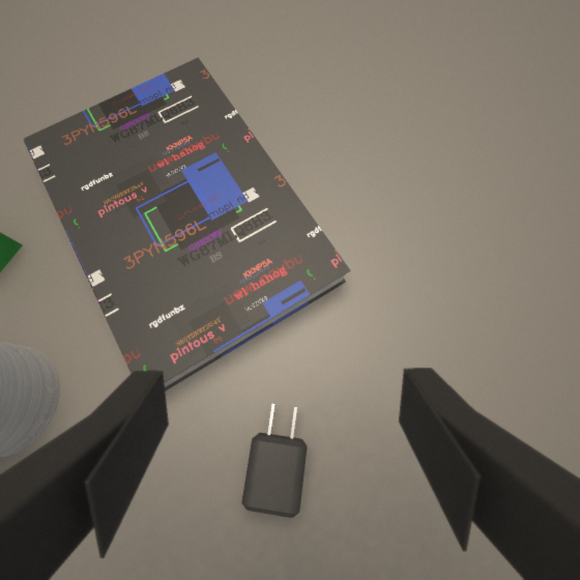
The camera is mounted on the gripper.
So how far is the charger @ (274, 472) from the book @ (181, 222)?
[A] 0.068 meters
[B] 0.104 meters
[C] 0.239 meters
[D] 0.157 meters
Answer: [D]
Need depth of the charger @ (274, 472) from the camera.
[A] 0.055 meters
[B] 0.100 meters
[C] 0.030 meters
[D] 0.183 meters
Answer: [D]
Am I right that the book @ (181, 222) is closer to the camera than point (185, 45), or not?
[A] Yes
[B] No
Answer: [A]
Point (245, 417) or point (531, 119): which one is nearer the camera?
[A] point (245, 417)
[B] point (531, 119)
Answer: [A]
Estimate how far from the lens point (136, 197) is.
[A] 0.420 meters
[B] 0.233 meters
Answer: [B]
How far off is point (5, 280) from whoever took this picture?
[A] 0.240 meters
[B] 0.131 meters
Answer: [A]
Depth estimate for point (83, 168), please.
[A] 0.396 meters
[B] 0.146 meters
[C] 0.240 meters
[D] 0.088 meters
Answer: [C]
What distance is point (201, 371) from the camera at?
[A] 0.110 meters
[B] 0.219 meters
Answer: [B]
